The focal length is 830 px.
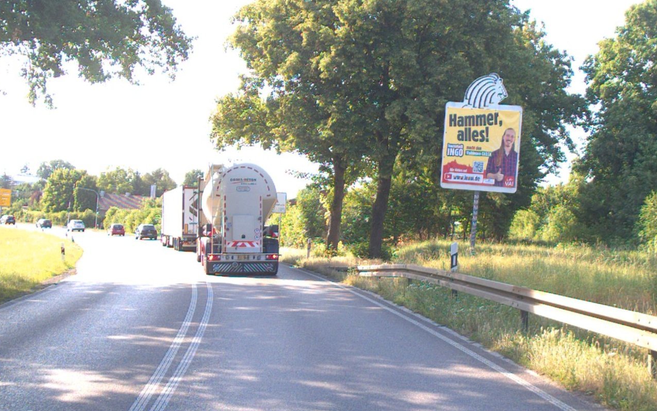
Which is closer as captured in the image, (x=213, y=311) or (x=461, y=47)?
(x=213, y=311)

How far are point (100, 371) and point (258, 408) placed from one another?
2.59 metres

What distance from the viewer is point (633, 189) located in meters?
49.5

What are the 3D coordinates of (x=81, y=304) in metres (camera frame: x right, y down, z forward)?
(-5.25, 2.00, 17.56)

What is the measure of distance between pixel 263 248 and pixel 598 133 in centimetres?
2975

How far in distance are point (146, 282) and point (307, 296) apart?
21.9 feet

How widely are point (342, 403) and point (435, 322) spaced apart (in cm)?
730

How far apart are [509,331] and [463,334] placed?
120 centimetres

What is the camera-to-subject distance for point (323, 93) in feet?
101

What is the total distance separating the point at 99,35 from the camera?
21.1 metres

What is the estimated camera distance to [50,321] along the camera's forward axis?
1413 cm

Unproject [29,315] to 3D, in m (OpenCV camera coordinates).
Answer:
(-5.46, 1.92, 15.01)

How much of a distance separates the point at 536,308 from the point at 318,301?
7827 millimetres

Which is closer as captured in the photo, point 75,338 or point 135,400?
point 135,400

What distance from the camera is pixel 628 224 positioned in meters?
46.4

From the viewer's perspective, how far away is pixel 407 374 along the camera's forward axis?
29.7 ft

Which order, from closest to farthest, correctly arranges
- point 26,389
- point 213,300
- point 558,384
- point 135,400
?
1. point 135,400
2. point 26,389
3. point 558,384
4. point 213,300

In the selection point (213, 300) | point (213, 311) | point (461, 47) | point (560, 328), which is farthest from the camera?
point (461, 47)

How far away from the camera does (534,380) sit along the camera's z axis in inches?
349

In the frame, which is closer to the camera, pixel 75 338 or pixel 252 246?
pixel 75 338

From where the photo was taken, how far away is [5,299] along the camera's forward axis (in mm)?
18894

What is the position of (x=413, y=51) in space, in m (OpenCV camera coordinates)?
(2.99, -5.20, 29.44)

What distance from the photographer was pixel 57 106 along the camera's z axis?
28.9 m
